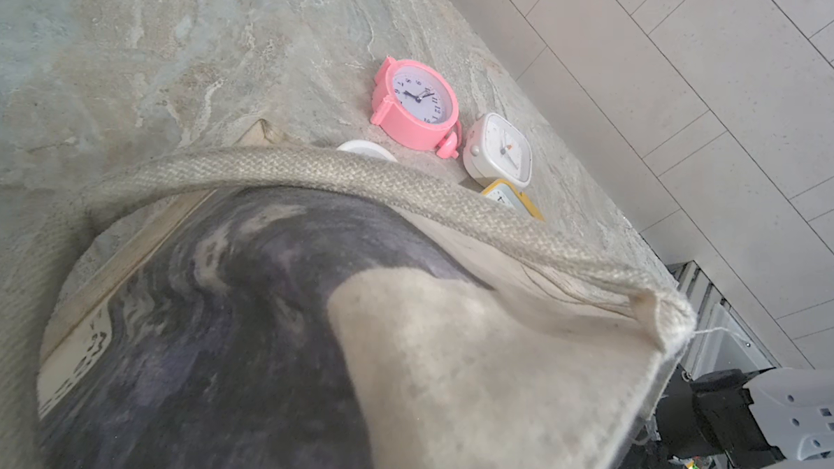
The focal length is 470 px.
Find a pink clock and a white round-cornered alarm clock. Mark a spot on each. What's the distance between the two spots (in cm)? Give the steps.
Pink clock: at (414, 108), depth ≈ 57.0 cm
White round-cornered alarm clock: at (498, 158), depth ≈ 59.2 cm
Difference in the image plane ≈ 11.9 cm
Depth difference = 59.2 - 57.0 = 2.2 cm
Distance = √(difference in the image plane² + depth difference²) = √(11.9² + 2.2²) = 12.1 cm
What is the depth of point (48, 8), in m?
0.425
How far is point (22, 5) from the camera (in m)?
0.414
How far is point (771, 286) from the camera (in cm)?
71.2
